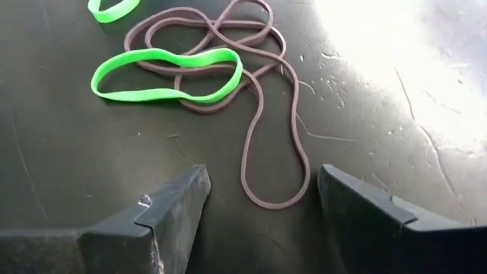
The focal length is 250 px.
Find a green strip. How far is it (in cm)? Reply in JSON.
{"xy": [217, 55], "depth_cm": 12.5}
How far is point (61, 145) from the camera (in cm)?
10.9
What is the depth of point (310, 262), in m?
0.10
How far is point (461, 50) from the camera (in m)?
0.14
